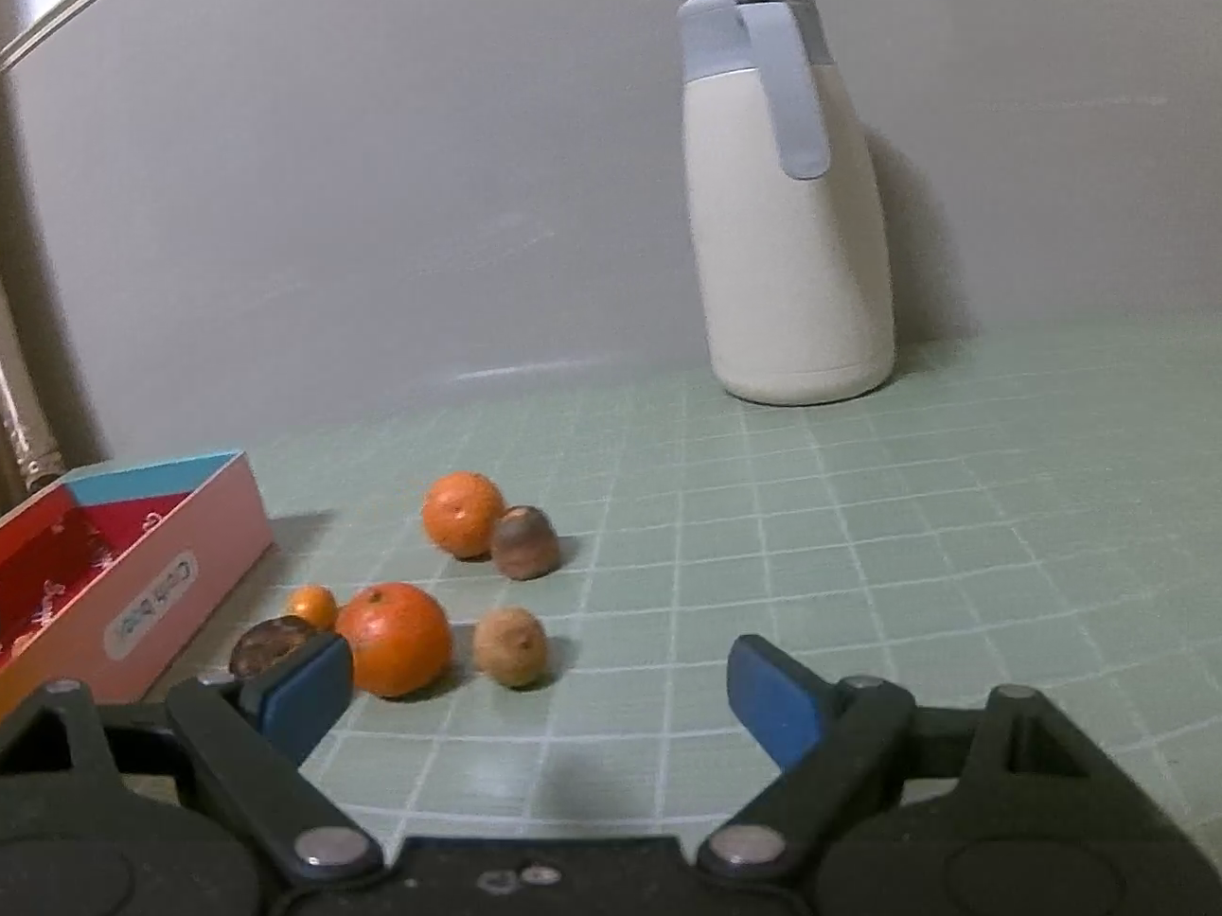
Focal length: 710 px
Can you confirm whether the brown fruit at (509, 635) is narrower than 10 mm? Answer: No.
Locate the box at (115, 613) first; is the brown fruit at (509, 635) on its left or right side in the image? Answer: Right.
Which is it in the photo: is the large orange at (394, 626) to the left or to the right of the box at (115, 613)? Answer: Right.
